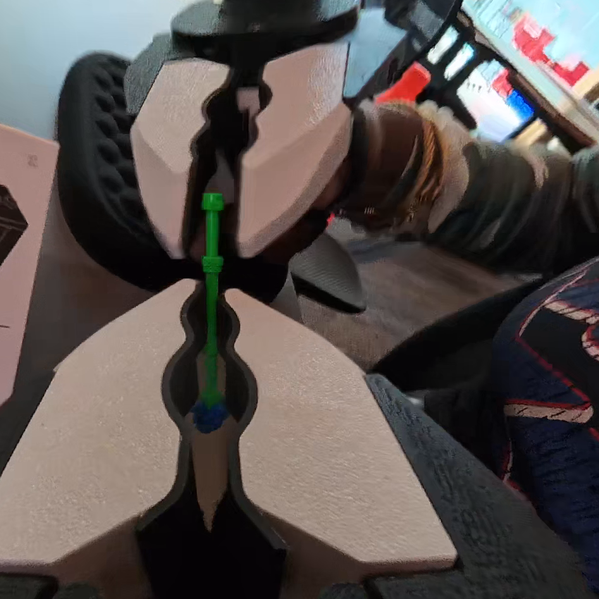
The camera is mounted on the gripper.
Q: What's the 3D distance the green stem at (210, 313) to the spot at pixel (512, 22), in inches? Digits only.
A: 247.2
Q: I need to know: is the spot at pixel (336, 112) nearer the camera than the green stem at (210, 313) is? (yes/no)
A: No.
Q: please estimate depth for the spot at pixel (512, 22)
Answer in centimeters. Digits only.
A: 548.0
